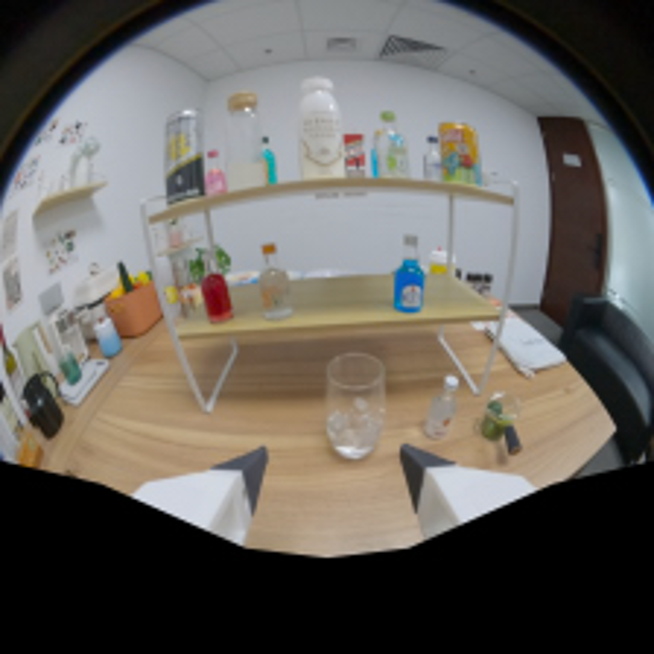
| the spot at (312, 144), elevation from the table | 37.4 cm |
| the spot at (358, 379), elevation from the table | 9.9 cm |
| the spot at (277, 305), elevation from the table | 18.1 cm |
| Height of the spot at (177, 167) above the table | 38.1 cm |
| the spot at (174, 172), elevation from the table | 37.5 cm |
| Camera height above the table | 30.2 cm |
